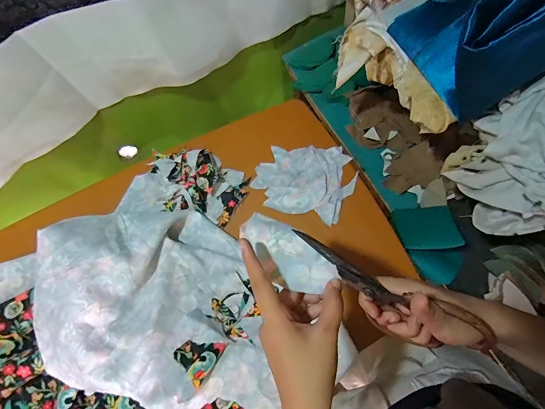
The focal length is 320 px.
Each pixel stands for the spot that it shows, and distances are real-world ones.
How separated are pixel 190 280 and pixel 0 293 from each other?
0.325 m

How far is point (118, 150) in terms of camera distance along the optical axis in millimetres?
944

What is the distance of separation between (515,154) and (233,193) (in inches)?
17.09

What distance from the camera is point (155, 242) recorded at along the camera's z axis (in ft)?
1.711

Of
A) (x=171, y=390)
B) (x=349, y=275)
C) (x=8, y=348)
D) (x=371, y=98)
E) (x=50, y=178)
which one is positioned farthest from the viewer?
(x=50, y=178)

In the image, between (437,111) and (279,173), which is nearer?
(437,111)

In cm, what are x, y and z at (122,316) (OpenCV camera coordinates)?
(-22.7, 17.1, 49.8)

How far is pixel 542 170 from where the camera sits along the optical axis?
1.105 feet

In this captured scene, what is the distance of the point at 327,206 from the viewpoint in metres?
0.559

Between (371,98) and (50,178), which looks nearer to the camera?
(371,98)

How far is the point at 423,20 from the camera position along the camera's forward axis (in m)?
0.420

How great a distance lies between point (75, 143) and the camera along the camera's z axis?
82.3cm

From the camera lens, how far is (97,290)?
48.6 cm

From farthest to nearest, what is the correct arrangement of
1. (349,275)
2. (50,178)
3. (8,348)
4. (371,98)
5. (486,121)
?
(50,178), (371,98), (8,348), (486,121), (349,275)

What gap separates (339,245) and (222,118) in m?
0.631

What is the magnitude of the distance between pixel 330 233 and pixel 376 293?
26.7 centimetres

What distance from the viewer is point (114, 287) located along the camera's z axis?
19.76 inches

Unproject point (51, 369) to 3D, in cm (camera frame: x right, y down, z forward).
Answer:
(-31.5, 23.6, 47.7)

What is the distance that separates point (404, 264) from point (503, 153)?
0.220 metres

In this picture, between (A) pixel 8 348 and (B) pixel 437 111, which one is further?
(A) pixel 8 348

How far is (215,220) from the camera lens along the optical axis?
57.7 centimetres

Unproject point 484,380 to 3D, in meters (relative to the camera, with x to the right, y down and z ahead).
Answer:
(0.256, 0.212, 0.364)

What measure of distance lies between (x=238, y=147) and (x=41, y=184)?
624 millimetres
